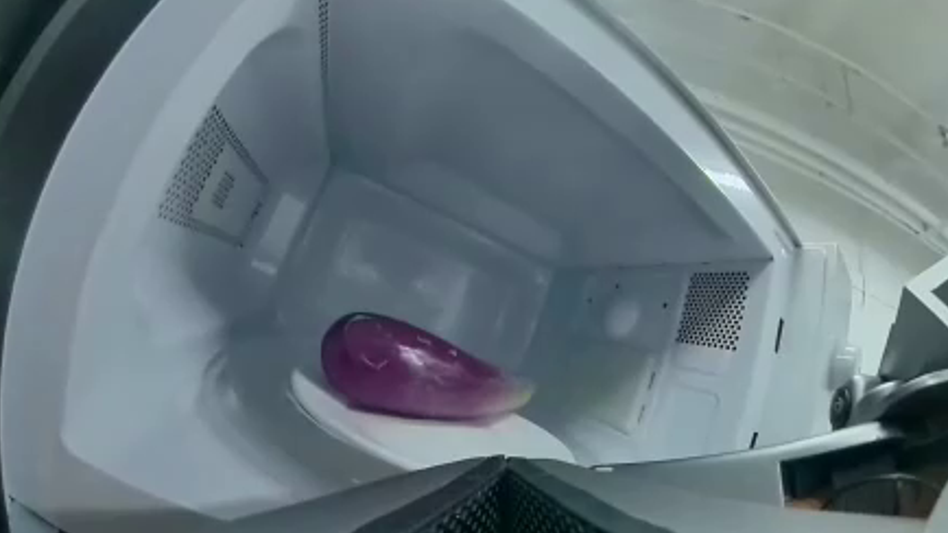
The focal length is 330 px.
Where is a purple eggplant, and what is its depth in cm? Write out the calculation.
Pixel: (409, 370)
Edge pixels: (416, 417), (433, 336)
Span in the image = √((433 − 416)² + (417 − 336)²) = 83 px
True span ≈ 3.9 cm
Distance = focal length × true span / span in the image = 330 × 3.9 / 83 = 15.5 cm
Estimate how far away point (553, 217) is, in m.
0.274
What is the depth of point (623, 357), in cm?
25.5
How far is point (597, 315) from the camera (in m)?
0.298
